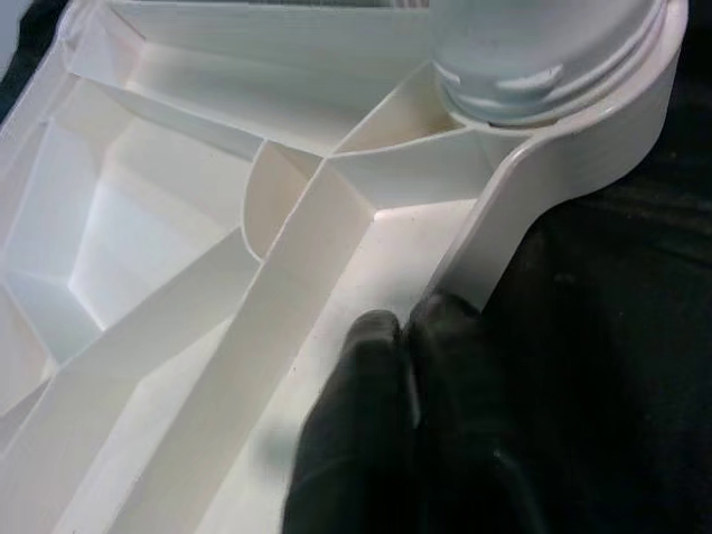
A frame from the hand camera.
**what is distance of pixel (402, 287) to the camera
Options: 85 millimetres | 58 millimetres | 181 millimetres | 124 millimetres**
124 millimetres

**Could you estimate how far pixel (185, 340) is from the camera?
Options: 245 millimetres | 110 millimetres | 164 millimetres**
164 millimetres

**What's the camera's distance to pixel (290, 335)?
Options: 130 millimetres | 191 millimetres**
130 millimetres

**What's farther from the viewpoint: pixel (609, 231) or pixel (367, 265)?
Options: pixel (609, 231) | pixel (367, 265)**
pixel (367, 265)

**Verify: pixel (233, 395) has smaller depth from the camera than pixel (544, 196).
Options: No | Yes**
No

**Please estimate how far pixel (367, 265) lies from pixel (402, 287).
Options: 15 millimetres | 32 millimetres**
15 millimetres

